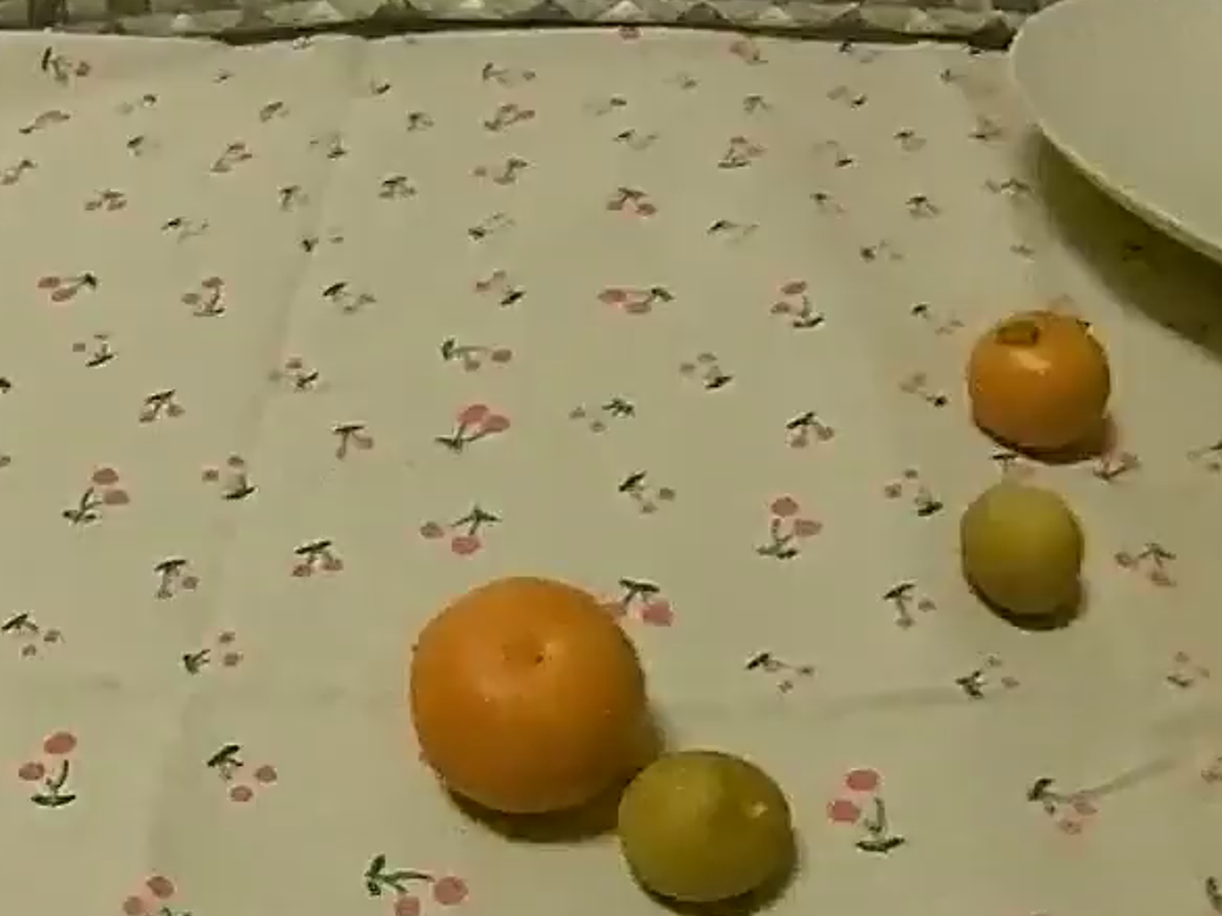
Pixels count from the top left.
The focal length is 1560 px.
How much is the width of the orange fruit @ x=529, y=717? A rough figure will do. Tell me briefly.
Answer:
About 4cm.
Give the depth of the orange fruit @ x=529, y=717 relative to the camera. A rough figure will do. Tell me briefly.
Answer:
Roughly 26cm from the viewpoint.
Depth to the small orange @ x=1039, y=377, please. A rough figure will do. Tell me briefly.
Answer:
Depth: 34cm.
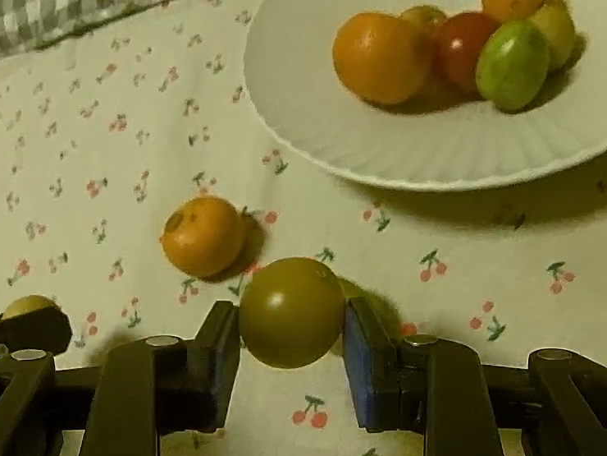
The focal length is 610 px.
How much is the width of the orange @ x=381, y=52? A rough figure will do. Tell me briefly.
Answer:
About 4cm.
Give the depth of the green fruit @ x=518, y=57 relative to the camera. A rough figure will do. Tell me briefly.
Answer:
Roughly 22cm from the viewpoint.
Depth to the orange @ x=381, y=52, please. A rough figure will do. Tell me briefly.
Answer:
Depth: 24cm.
